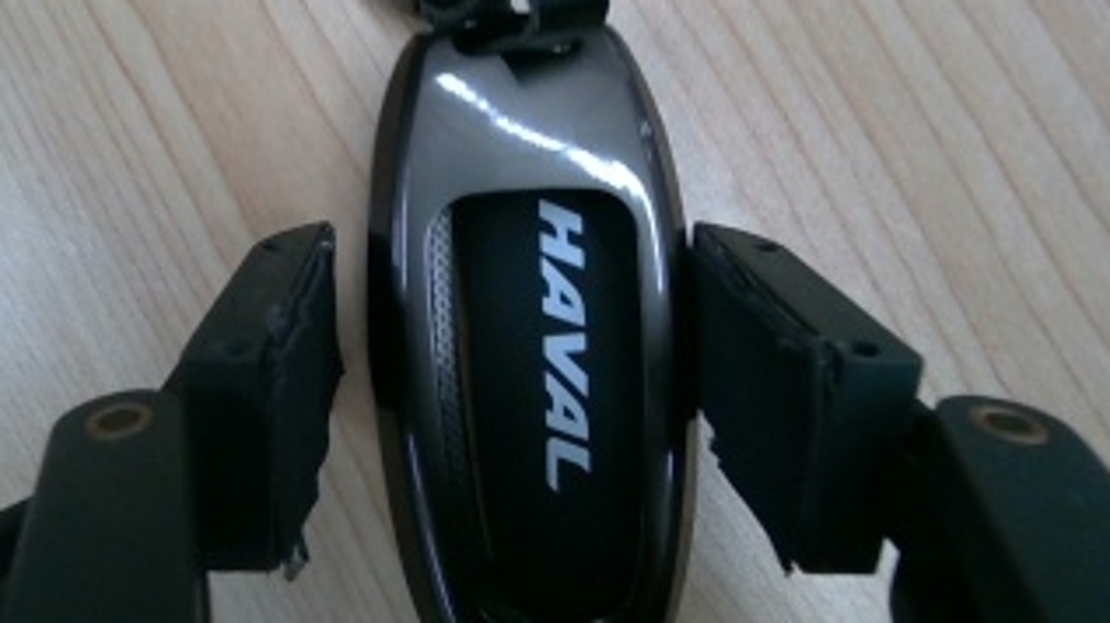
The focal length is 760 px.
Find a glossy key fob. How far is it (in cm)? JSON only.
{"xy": [533, 404], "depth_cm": 8.5}
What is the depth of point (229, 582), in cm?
10.6
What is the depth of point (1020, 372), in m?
0.111
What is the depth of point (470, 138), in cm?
9.4
